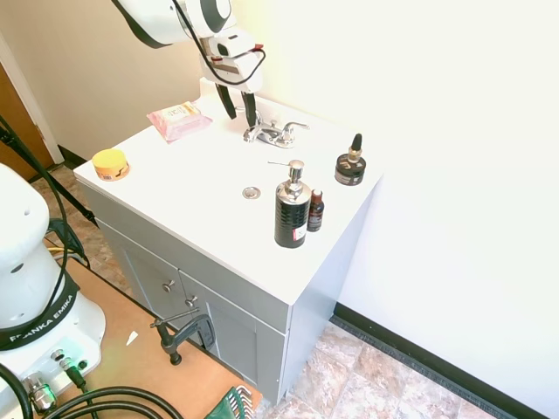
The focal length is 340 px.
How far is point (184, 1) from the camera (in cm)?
58.9
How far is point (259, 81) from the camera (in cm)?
74.0
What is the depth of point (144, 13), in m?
0.604
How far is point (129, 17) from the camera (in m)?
0.602
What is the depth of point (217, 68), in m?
0.792
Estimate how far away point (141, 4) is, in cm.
59.8
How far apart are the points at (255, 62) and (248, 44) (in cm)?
3.6
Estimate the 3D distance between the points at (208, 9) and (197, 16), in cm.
2.2
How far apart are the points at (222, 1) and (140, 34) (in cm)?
16.2
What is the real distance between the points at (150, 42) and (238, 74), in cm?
18.1
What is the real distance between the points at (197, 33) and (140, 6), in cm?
10.2
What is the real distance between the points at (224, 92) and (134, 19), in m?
0.278
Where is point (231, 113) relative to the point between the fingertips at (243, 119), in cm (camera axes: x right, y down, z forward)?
-3.1, -2.0, 1.8
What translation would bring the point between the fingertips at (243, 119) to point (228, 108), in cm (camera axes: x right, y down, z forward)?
-3.9, -2.8, 0.6
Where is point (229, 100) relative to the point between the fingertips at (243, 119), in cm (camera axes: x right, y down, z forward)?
-3.5, -4.6, -0.2
